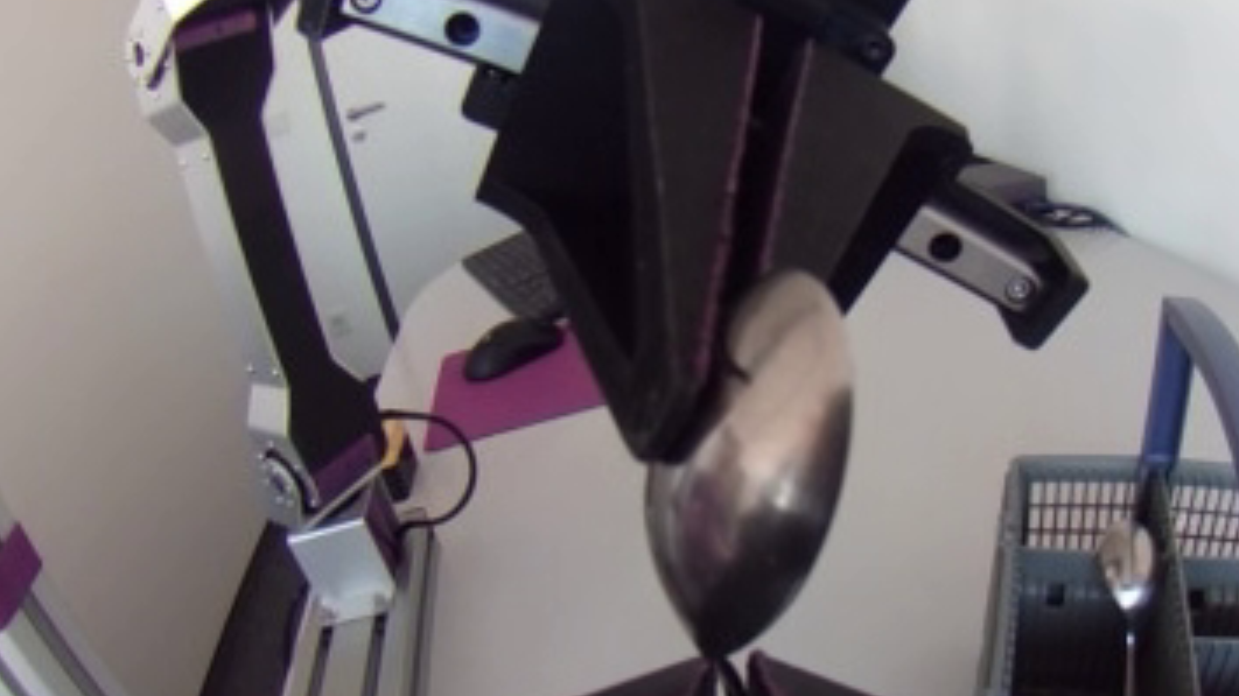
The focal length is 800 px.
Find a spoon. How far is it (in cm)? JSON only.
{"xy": [747, 505], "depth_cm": 7.3}
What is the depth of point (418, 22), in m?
0.119
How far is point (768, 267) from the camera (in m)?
0.081
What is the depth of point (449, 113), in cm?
247.5
